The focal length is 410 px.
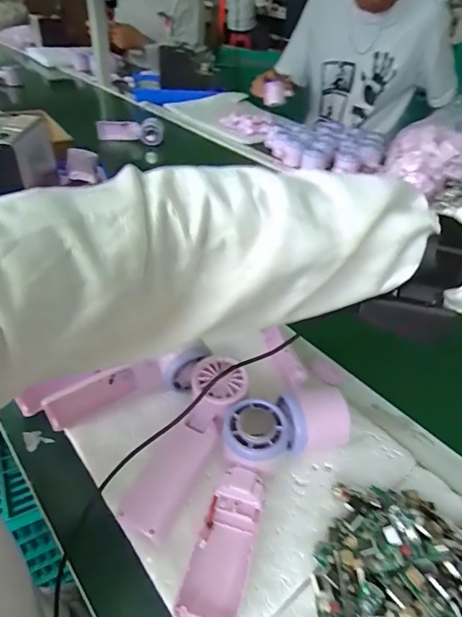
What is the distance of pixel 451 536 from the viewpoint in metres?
0.310

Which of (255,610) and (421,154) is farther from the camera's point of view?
(421,154)

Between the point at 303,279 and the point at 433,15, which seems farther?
the point at 433,15

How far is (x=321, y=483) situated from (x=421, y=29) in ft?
4.112

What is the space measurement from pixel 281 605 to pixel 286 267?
0.244m

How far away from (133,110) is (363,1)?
0.782 metres

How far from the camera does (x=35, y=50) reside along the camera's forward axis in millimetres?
1634

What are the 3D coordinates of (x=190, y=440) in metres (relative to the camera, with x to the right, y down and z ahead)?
(-0.036, 0.117, 0.363)

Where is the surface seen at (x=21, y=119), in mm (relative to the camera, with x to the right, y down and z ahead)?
(-315, -284, 617)

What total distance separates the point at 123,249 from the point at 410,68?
1.309 m

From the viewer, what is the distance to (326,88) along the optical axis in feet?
4.278

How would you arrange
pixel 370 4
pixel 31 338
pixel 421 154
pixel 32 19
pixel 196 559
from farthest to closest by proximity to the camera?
pixel 32 19 → pixel 370 4 → pixel 421 154 → pixel 196 559 → pixel 31 338

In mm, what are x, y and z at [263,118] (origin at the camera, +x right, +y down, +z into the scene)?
(94, -547, 1183)

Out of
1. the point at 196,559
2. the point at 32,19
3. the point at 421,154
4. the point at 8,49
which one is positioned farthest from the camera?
the point at 8,49

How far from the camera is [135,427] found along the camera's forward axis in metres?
0.407

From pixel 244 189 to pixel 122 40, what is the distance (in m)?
1.729

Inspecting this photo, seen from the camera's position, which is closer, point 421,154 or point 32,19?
point 421,154

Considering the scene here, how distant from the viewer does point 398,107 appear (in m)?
1.305

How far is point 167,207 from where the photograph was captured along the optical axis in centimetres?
23.7

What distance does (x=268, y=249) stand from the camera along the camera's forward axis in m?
0.253

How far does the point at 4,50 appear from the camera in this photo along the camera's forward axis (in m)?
1.844

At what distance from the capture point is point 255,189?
0.252 metres

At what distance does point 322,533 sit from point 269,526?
1.78 inches
